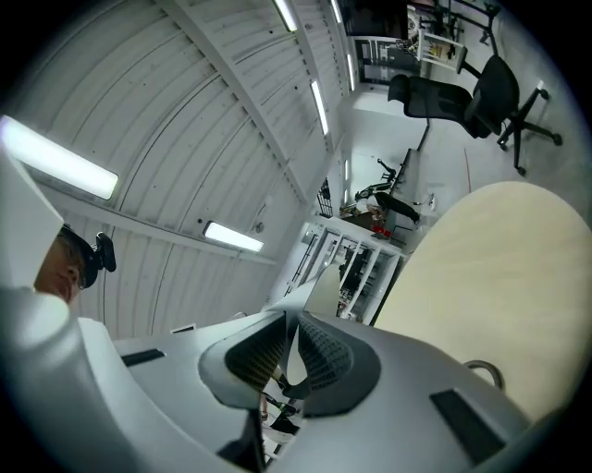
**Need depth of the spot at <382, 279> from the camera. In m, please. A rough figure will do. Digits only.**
2.9

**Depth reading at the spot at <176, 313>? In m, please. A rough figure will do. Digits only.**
1.7

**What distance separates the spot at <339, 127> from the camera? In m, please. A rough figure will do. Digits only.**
4.0

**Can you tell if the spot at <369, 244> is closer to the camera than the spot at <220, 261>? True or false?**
False

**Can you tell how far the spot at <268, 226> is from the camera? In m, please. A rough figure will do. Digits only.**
3.2

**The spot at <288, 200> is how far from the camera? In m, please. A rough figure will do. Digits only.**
3.5

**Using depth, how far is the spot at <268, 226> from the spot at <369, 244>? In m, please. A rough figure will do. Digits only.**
2.4

